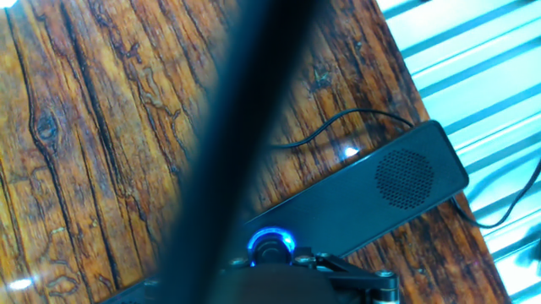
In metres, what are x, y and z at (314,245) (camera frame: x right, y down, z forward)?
(0.030, 0.066, 0.289)

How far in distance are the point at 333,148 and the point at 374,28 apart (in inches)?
4.59

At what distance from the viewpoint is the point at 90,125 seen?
13.27 inches

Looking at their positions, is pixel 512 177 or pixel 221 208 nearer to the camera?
pixel 221 208

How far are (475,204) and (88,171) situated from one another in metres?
0.344

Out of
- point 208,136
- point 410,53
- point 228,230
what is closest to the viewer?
point 228,230

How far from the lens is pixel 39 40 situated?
0.341 m

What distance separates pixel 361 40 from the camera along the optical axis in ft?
1.139

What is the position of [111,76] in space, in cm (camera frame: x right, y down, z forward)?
(-14.4, -7.2, 34.0)

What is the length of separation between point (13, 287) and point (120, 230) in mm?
101

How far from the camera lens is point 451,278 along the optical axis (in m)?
0.335

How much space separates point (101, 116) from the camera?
338mm

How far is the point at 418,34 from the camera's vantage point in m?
0.351

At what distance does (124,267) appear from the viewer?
1.079ft

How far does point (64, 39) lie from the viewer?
0.342m

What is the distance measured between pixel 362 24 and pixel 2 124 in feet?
1.088

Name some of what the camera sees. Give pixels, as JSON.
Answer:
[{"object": "blurred dark band", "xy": [228, 144]}, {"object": "thin black cable", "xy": [333, 119]}]

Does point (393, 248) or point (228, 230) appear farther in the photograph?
point (393, 248)
